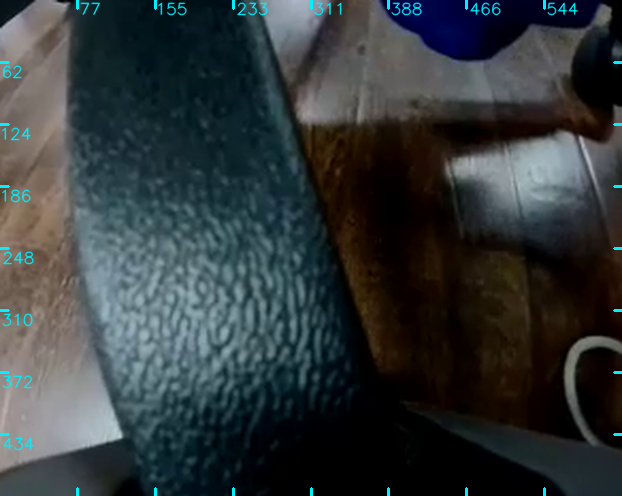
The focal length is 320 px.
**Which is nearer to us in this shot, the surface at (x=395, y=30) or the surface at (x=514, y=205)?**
the surface at (x=514, y=205)

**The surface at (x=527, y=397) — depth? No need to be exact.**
approximately 12 cm

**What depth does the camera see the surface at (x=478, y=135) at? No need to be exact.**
approximately 19 cm

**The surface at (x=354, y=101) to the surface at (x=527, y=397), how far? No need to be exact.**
approximately 20 cm

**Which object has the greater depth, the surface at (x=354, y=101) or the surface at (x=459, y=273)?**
the surface at (x=354, y=101)

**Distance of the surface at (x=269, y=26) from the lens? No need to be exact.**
approximately 25 cm

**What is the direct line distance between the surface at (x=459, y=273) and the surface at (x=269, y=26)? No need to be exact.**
approximately 25 cm

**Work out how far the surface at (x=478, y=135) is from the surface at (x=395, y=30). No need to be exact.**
approximately 13 cm

